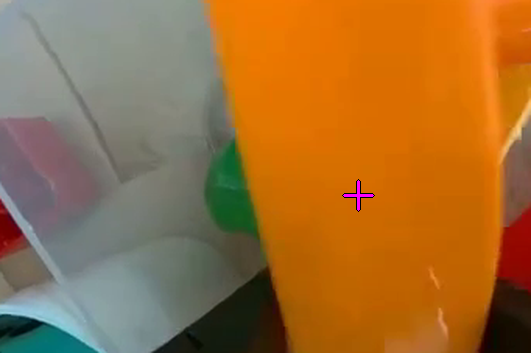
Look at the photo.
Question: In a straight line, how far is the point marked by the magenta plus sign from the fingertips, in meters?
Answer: Around 0.043m, I'd say.

